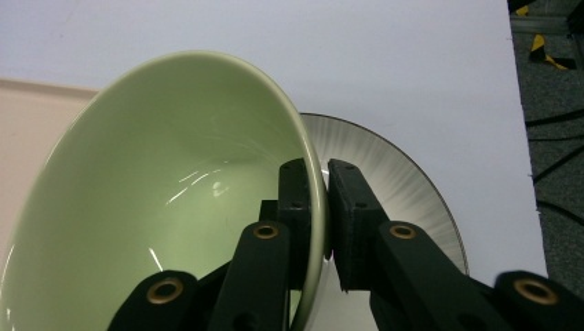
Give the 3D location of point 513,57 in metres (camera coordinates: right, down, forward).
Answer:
(0.172, -0.084, 0.231)

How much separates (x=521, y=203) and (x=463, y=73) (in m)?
0.105

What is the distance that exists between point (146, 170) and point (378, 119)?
0.523 feet

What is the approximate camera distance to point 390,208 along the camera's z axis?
0.579 ft

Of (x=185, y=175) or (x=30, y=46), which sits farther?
(x=30, y=46)

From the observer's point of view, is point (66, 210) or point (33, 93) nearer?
point (66, 210)

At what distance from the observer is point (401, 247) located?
0.207 feet

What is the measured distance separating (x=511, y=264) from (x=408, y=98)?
12.5cm

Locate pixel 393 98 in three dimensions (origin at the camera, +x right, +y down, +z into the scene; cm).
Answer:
(7.6, -5.0, 22.5)

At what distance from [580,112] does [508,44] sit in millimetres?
1133

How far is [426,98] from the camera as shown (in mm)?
221

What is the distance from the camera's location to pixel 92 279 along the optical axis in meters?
0.108

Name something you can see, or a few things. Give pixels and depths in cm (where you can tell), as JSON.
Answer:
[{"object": "white bowl", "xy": [400, 179], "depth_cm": 17.4}, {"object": "green bowl", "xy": [171, 192]}]

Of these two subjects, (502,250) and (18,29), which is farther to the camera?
(18,29)

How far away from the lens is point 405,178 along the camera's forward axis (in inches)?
6.74

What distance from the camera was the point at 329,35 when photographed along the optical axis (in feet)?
0.863

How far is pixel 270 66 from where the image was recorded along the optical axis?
0.832ft

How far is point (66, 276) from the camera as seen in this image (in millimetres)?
99
